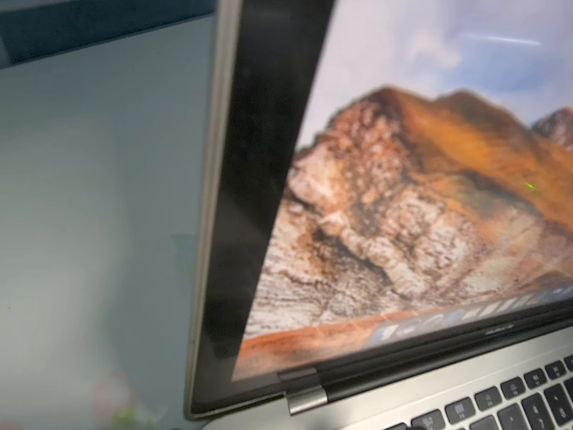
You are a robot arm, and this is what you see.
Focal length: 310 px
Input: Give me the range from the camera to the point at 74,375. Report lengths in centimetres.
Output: 9.1 cm
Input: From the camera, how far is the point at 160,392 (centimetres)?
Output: 9.6 cm
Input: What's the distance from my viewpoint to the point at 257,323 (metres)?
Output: 0.076 m
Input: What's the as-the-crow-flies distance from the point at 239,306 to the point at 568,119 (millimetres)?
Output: 81 mm
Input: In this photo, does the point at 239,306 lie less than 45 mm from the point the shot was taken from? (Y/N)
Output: N
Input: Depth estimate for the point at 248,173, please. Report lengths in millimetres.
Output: 54 mm
